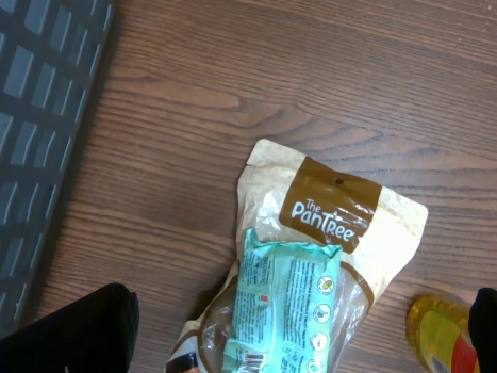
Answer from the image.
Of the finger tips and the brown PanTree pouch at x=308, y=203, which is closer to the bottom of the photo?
the finger tips

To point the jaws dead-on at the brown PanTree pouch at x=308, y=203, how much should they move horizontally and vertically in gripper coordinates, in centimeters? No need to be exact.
1 cm right, then 6 cm down

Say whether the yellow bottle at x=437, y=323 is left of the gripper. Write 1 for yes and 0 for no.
0

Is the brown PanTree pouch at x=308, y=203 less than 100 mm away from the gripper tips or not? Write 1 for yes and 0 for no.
0

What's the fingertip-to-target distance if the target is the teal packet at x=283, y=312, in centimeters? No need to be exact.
approximately 16 cm

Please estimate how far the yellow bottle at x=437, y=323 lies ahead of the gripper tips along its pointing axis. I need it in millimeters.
approximately 119 mm

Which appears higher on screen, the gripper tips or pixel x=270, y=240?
pixel x=270, y=240

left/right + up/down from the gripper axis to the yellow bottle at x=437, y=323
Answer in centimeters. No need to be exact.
11 cm right, then 14 cm down

